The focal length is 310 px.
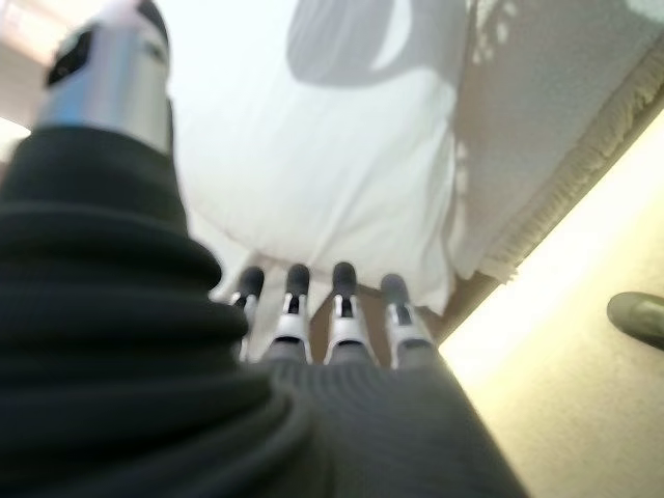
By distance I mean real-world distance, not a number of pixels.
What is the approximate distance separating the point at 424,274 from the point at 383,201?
95mm

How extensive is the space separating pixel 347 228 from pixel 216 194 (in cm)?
21.0

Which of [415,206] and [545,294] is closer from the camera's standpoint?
[415,206]

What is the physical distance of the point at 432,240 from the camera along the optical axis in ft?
1.096

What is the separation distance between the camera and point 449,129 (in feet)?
1.000

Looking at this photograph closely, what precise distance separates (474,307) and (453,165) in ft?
0.786

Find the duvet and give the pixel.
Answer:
(311,157)

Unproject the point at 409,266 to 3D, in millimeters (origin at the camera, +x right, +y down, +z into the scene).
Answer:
(116, 17, 343)

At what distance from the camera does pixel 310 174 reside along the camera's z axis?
0.358 meters

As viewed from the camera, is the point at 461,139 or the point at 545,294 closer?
the point at 461,139

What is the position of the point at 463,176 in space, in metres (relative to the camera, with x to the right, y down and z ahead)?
(0.171, -0.080, 0.336)

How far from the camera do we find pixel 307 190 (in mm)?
363

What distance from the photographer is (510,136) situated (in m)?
0.343

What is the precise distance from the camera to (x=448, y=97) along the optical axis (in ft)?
0.981

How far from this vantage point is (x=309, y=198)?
36.4 cm

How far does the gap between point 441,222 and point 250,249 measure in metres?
0.258

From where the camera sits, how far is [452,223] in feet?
1.128

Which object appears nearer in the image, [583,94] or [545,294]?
[583,94]
